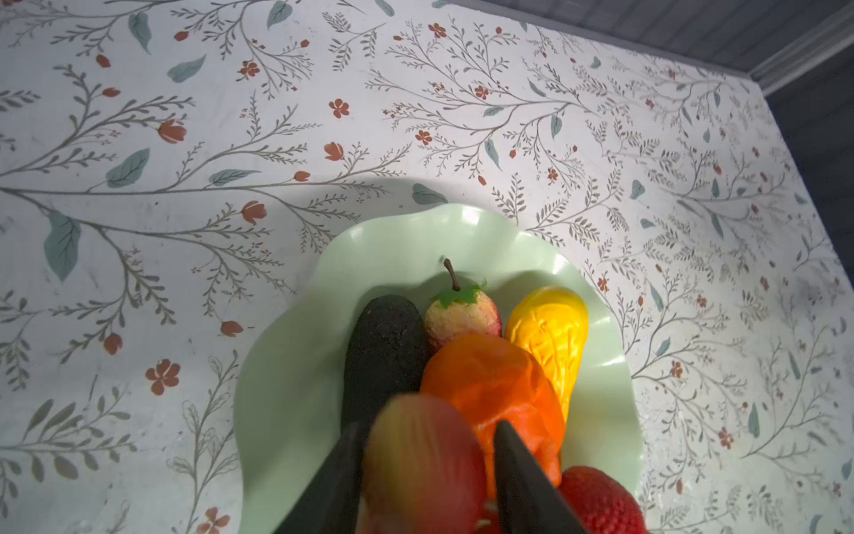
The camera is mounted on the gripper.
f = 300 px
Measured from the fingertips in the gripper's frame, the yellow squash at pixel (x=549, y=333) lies 7 centimeters right, 2 centimeters down and 8 centimeters forward.
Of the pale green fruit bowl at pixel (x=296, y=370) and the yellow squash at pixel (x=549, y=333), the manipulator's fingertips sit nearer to the pale green fruit bowl.
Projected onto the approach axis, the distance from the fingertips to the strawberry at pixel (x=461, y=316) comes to 9 centimeters.
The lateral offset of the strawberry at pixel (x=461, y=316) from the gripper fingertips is 2 centimeters right.
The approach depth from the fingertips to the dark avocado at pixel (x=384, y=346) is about 7 centimeters.
